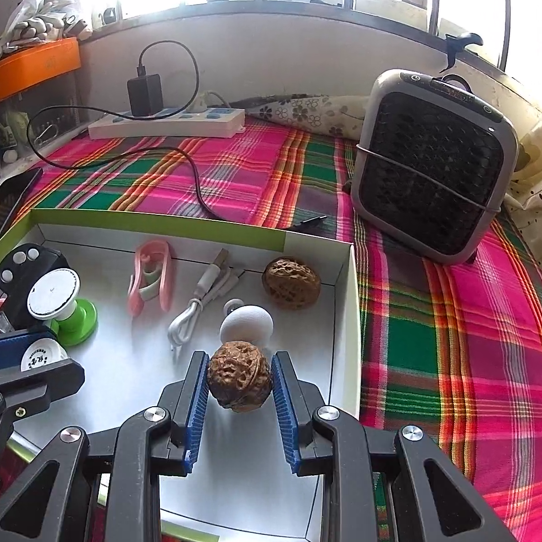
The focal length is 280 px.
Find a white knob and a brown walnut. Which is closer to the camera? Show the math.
White knob: at (247, 324), depth: about 12.6 cm
Brown walnut: at (238, 382), depth: about 10.1 cm
Compare the depths: 10.1 < 12.6
Closer to the camera: brown walnut
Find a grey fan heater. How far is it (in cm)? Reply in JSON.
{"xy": [432, 166], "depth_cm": 14.1}
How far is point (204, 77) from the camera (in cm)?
38.0
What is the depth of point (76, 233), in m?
0.184
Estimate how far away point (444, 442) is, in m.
0.101
